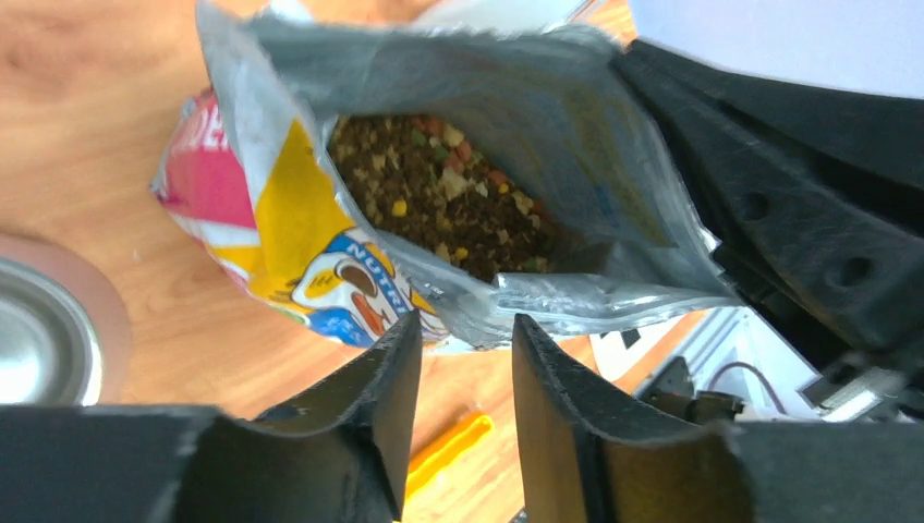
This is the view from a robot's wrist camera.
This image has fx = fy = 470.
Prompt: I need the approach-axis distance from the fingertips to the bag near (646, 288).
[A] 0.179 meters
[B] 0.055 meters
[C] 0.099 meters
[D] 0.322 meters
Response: [B]

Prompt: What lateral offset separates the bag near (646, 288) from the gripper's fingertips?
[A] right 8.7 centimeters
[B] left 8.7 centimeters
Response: [A]

